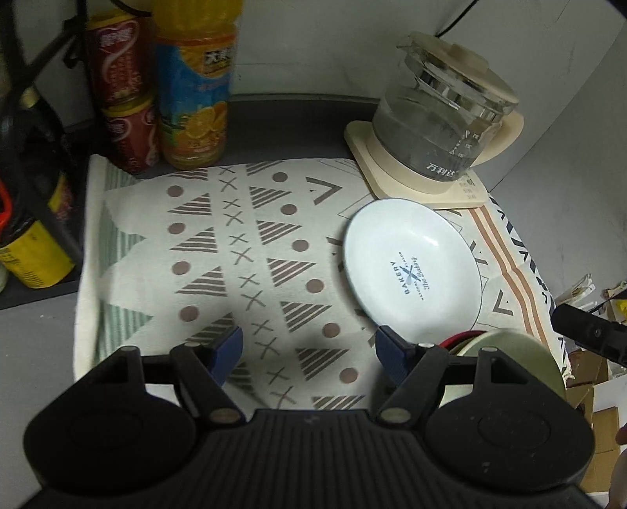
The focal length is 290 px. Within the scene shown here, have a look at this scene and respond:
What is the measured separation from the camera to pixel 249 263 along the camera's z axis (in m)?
0.28

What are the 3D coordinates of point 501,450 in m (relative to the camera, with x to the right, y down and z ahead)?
(0.040, 0.040, 0.041)

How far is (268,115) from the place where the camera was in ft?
1.19

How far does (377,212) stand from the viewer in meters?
0.32

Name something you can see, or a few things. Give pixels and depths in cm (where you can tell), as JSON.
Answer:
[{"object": "red-rimmed dish", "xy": [458, 338], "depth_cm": 20.4}, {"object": "white plate", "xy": [412, 269], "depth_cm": 32.5}, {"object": "orange juice bottle", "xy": [195, 86], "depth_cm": 22.1}, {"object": "glass kettle", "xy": [443, 117]}, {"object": "pale green bowl", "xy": [509, 352]}, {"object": "patterned cloth", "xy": [250, 250], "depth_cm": 28.9}]

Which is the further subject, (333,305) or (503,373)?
(333,305)

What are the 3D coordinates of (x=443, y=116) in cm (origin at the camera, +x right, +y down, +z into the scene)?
(14.5, -15.8, 26.6)

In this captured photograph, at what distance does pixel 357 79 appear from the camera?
0.38 m

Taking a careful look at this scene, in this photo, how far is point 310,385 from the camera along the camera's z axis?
24.0 centimetres

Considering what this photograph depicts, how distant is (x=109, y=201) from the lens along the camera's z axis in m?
0.23

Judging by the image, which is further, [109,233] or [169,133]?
[169,133]

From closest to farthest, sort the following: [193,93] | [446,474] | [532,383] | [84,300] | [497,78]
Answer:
[446,474], [532,383], [84,300], [193,93], [497,78]

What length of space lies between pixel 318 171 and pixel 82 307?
0.30m

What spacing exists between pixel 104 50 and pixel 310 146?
0.29 metres

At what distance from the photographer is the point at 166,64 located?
0.19m

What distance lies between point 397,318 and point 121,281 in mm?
281

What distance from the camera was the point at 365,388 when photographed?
0.25 m

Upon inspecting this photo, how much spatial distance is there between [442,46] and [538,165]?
82.7cm
